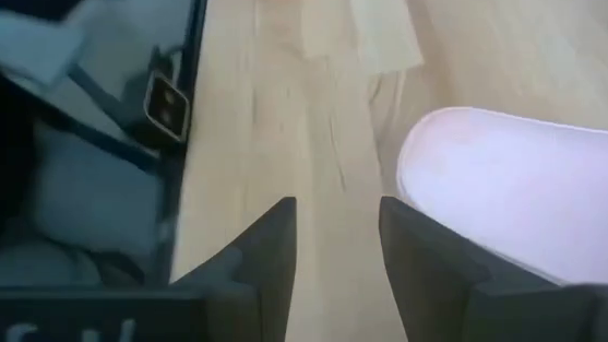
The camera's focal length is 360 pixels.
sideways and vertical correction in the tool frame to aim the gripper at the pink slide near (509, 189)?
Right by 10.5 cm, down by 3.9 cm

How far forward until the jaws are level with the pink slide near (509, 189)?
About 8.8 cm

